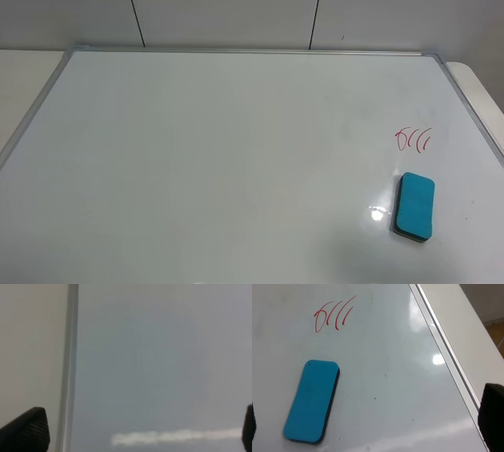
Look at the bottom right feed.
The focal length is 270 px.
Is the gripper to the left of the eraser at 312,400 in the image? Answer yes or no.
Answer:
No.
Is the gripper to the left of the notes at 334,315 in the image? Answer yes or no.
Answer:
No.
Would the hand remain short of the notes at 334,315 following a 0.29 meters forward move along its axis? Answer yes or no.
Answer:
Yes.
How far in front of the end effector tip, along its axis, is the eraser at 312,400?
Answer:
Approximately 21.9 centimeters.
